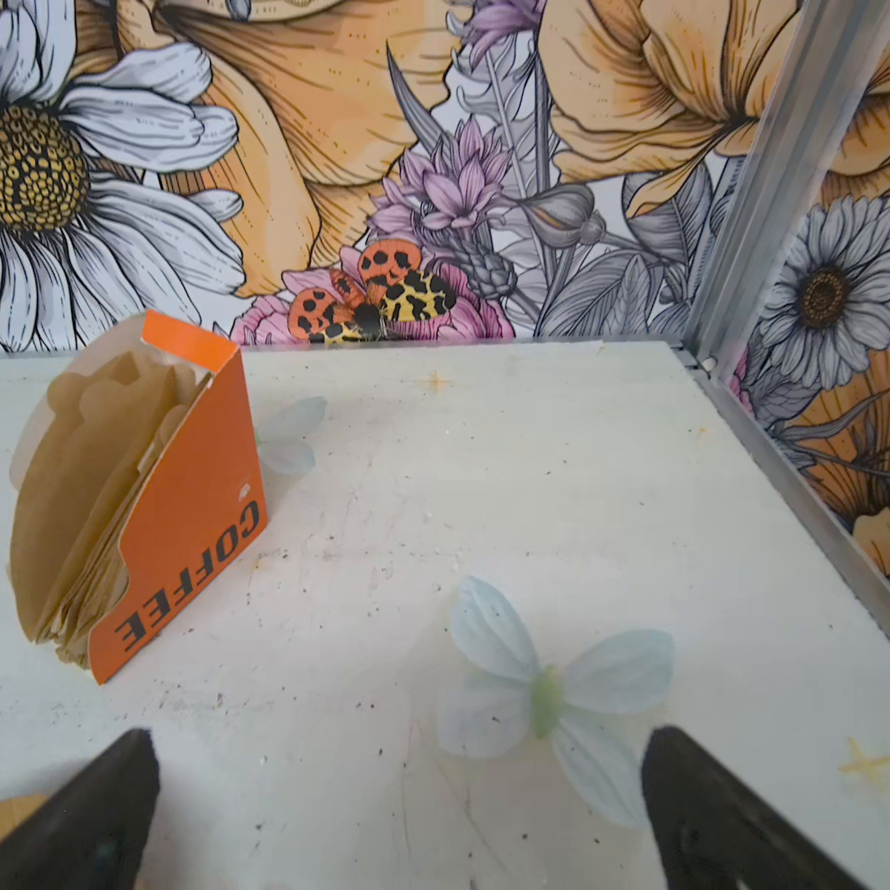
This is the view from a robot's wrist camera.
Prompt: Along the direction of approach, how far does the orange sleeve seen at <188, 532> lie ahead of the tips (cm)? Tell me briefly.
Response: 13.0 centimeters forward.

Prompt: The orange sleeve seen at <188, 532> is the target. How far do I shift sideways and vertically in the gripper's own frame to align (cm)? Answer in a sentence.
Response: It's 9.4 centimeters left and 3.7 centimeters down.

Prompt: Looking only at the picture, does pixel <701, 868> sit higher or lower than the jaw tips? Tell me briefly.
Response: Pixel <701, 868> is lower in the picture.

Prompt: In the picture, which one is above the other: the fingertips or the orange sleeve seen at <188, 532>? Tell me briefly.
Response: In the picture, the orange sleeve seen at <188, 532> is above the fingertips.

